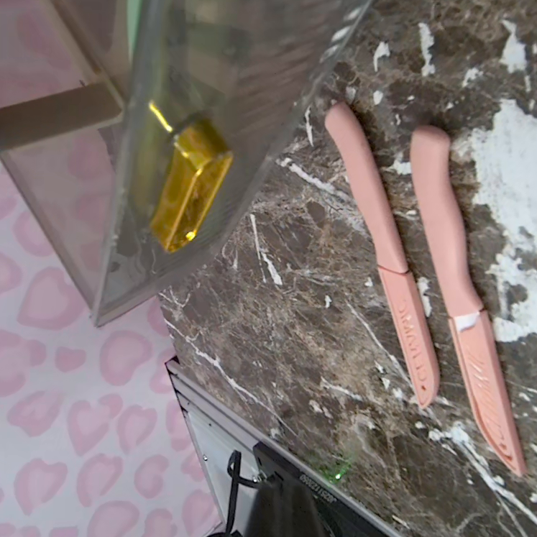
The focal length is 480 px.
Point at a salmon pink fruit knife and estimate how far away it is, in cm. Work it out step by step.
Position in the image: (348, 134)
Endpoints: (337, 102), (434, 396)
Apparent span = sqrt((434 - 337)**2 + (396 - 102)**2) = 310 px
True span ~ 16.1 cm
Depth = focal length * true span / apparent span = 480 * 16.1 / 310 = 24.9 cm
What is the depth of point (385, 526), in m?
0.383
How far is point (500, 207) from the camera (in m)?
0.205
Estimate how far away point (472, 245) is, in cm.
22.3
